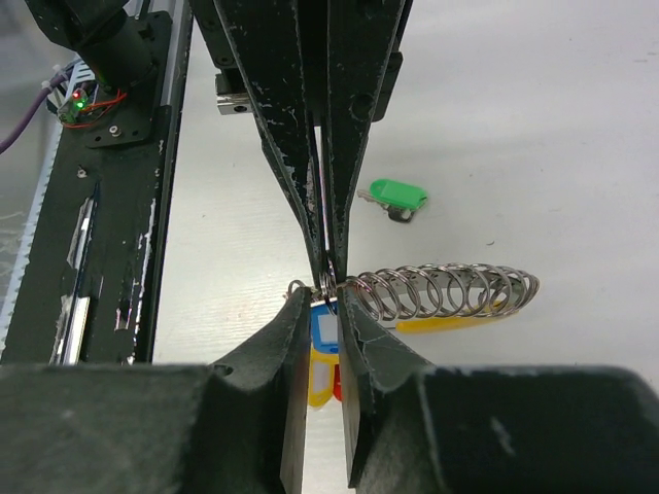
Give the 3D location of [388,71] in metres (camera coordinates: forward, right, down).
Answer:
(0.145, 0.021, -0.064)

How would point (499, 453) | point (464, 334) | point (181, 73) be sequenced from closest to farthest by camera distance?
1. point (499, 453)
2. point (464, 334)
3. point (181, 73)

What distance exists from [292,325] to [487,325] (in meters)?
0.223

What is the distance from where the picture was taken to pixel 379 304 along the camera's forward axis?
156mm

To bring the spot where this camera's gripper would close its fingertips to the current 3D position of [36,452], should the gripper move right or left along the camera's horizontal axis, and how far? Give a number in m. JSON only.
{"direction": "left", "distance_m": 0.020}

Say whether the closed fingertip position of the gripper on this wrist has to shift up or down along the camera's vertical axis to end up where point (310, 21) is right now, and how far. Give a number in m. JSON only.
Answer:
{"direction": "up", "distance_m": 0.082}

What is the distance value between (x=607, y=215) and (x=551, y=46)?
0.188 m

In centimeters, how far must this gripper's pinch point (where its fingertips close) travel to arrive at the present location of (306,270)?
17.2

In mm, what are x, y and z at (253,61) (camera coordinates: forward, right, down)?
(116, -22, -54)

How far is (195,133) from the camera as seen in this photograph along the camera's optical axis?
0.398 metres

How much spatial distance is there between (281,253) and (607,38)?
1.218ft

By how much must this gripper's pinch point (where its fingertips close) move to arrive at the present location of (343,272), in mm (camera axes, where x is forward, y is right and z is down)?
(18, 8, -7)

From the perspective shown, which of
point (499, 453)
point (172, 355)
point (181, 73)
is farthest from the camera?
point (181, 73)

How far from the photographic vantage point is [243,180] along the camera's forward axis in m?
0.366

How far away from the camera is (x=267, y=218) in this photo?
346 mm

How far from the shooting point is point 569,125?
0.346m

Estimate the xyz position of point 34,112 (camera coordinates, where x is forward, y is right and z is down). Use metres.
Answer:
(0.428, -0.318, -0.146)

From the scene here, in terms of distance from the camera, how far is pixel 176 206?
0.364m

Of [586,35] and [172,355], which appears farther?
[586,35]

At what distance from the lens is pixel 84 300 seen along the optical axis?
334 mm

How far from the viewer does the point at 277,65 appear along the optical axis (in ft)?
0.385

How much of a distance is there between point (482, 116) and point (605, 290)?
178 mm

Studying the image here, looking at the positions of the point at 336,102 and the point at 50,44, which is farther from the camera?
the point at 50,44

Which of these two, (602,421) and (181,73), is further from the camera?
(181,73)

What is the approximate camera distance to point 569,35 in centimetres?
38.9

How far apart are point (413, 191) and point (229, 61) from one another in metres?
0.220

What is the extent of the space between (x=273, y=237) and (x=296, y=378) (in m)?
0.263
